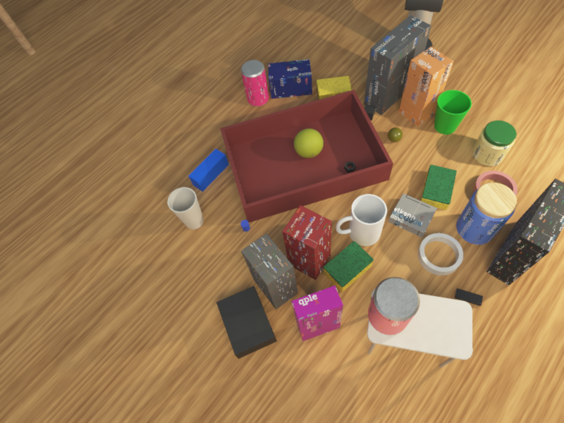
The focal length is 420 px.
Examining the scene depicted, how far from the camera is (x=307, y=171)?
111.7 centimetres

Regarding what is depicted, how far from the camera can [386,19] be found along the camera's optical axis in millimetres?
1379

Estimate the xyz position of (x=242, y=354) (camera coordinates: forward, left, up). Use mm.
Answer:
(886, 83, -302)

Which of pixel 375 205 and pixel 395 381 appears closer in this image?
pixel 395 381

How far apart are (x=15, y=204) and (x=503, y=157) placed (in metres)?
1.294

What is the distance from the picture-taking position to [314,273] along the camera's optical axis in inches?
37.00

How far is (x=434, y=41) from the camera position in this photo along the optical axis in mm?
1312

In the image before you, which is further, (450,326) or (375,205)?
(375,205)

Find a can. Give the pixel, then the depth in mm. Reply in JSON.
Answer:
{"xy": [393, 305], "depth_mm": 674}

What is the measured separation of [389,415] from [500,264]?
390 millimetres

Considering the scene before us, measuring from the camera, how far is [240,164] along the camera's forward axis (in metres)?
1.147

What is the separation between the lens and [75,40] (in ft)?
4.807

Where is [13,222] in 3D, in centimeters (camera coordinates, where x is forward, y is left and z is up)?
(112.5, 72.1, -2.9)

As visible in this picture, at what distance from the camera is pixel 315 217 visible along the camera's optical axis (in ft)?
2.769

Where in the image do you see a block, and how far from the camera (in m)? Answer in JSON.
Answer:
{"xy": [469, 297], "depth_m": 0.915}

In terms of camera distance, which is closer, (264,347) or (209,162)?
(264,347)

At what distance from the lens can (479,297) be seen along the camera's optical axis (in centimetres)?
91.3

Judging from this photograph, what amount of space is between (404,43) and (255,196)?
0.532m

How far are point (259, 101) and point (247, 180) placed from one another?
0.860 feet

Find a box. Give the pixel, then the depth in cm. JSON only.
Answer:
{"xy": [531, 235], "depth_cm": 78.1}
